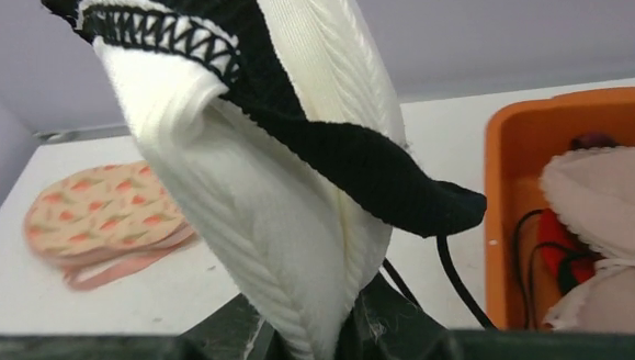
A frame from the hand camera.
Judge whether the point at (574, 299) lies more than 700 mm away from the camera. Reply YES or NO. NO
I'm checking: the point at (294, 214) further than 110 mm from the camera? Reply YES or NO. NO
For this image, determine the depth of the point at (54, 229). In millimetres, please. Use a full sentence. In this image, the depth of the point at (54, 229) is roughly 710 mm.
Quick check: how far is the point at (563, 64) from the point at (605, 63)? In millimetres, please. Use a full sentence. Going straight from the point at (563, 64) to the point at (605, 63) covers 59 mm.
What's the distance to the point at (472, 19) from the camera position? In millimetres, please. Use a full sentence. Judging by eye, the point at (472, 19) is 646 mm from the camera.
Could you estimate how far the point at (418, 333) is from the camera? In millimetres, please. Use a full sentence. From the viewpoint of this photo, the point at (418, 333) is 77 mm away.
